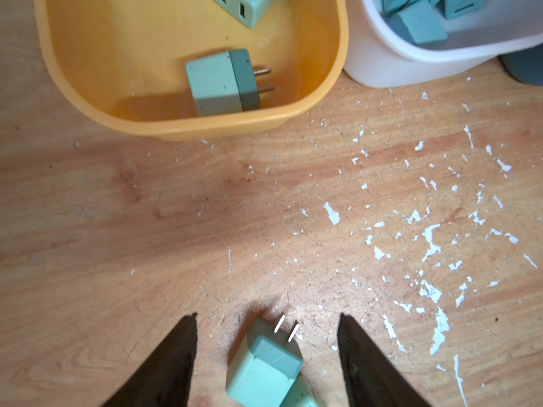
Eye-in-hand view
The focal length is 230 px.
camera range to the green plug seen at (263, 370) (mm): 161
the table seen at (94, 218) depth value (mm): 170
depth reading for pixel (138, 49) (mm): 173
